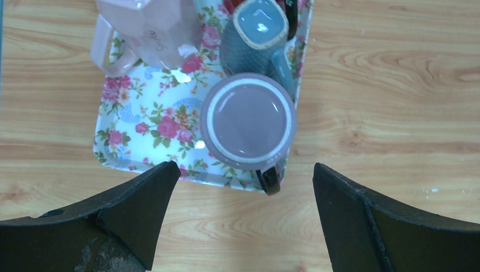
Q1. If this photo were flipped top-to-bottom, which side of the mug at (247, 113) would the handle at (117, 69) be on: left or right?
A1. Left.

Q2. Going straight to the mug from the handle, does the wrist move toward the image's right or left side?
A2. Right.

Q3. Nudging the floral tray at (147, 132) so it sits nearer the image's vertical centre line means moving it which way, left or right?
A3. Right.

